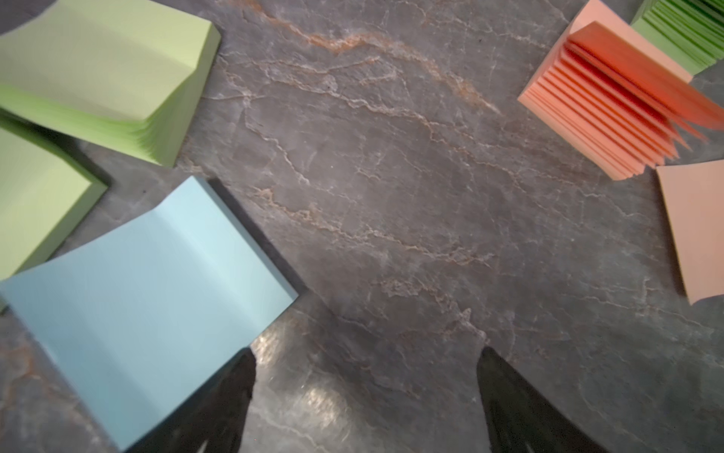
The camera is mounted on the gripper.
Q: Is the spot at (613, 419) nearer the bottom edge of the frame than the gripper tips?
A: Yes.
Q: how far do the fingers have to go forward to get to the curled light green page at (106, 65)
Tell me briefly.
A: About 78 millimetres.
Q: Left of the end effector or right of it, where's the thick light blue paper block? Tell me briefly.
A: Going by the photo, left.
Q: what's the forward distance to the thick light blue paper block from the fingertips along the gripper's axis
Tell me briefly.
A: 25 millimetres in the pointing direction.
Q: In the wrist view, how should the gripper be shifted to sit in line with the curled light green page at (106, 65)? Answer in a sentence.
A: Adjust 127 millimetres left and 96 millimetres up.
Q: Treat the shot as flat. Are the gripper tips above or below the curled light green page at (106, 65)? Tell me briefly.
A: In the shot, the gripper tips are below the curled light green page at (106, 65).
